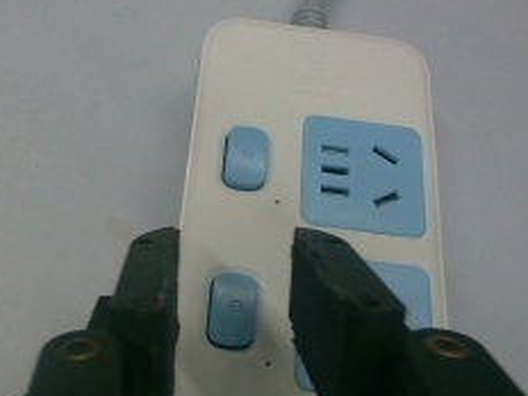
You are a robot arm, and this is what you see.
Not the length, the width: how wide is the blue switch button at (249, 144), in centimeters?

My estimate is 1.2 cm.

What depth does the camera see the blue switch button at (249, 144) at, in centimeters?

I'd say 13.6 cm.

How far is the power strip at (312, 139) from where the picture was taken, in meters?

0.139 m from the camera.

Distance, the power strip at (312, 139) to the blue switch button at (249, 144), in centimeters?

I get 1.9 cm.

